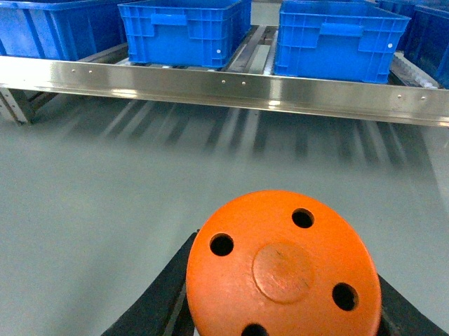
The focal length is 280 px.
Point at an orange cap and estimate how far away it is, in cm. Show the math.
Pixel: (283, 266)
Edges: (188, 263), (372, 263)
Apparent span = 372 - 188 = 184 px
Actual span ≈ 4.6 cm
Distance from the camera = focal length × actual span / apparent span = 280 × 4.6 / 184 = 7.0 cm
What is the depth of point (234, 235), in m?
0.070
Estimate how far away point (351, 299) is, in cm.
6.7
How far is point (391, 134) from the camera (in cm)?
116.8
